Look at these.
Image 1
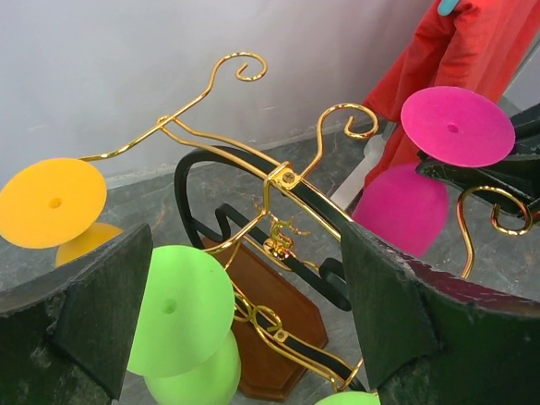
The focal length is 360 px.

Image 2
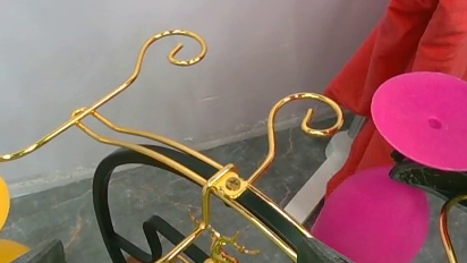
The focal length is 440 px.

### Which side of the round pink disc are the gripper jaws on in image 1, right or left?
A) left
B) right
A) left

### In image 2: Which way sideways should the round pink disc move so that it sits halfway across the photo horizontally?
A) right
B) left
B) left

